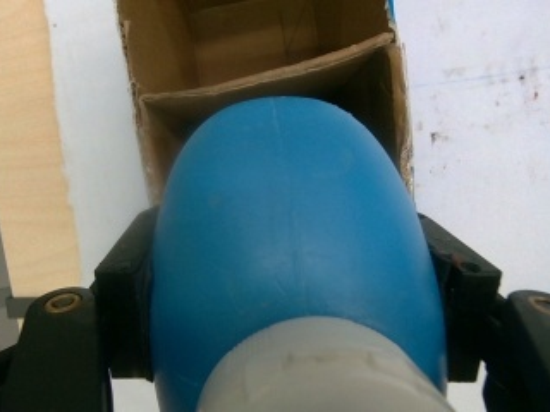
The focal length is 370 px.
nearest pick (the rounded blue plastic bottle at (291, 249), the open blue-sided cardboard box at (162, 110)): The rounded blue plastic bottle.
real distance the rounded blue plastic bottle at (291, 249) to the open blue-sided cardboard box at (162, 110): 10 cm.
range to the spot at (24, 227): 32 cm.
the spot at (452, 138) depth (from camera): 30 cm.
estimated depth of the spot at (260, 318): 7 cm.
